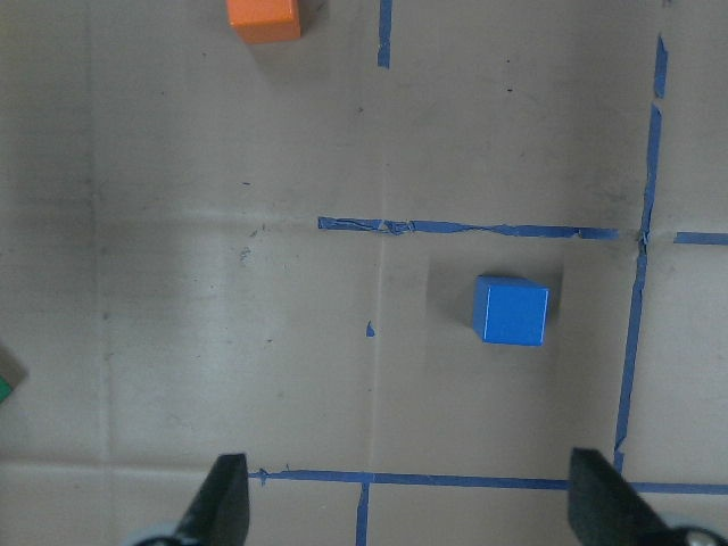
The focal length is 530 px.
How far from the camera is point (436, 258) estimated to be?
47.4 cm

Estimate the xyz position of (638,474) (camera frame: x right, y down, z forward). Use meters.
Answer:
(0.259, 0.192, 0.502)

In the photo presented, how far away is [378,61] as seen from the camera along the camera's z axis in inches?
17.75

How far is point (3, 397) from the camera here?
48.6 centimetres

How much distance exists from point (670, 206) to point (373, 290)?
0.273 meters

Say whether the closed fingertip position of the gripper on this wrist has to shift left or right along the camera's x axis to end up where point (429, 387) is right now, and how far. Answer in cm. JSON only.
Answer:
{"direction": "right", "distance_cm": 4.7}

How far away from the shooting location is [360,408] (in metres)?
0.495

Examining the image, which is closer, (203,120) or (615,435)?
(203,120)

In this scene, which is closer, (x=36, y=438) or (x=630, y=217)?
(x=630, y=217)

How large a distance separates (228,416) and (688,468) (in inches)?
17.31

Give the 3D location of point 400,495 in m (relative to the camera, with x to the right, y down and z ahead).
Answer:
(0.033, 0.213, 0.506)

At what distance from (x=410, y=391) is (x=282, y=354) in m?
0.123

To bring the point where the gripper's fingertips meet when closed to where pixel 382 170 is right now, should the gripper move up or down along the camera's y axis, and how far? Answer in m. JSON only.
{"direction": "up", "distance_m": 0.148}

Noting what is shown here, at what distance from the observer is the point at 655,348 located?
0.485 meters

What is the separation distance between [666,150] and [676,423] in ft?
0.828

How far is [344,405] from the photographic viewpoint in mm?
494

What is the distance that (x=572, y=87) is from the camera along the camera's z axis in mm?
453

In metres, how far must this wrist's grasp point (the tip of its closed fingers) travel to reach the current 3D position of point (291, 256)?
0.332

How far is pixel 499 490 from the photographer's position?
505 millimetres

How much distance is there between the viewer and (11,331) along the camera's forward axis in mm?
486

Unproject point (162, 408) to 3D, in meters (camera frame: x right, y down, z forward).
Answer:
(-0.191, 0.127, 0.496)

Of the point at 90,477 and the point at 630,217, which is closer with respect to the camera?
the point at 630,217

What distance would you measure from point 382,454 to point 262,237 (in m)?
0.232

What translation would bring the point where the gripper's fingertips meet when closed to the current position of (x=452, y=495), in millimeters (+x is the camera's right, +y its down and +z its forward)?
(70, 155, 346)

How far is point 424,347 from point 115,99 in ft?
1.145
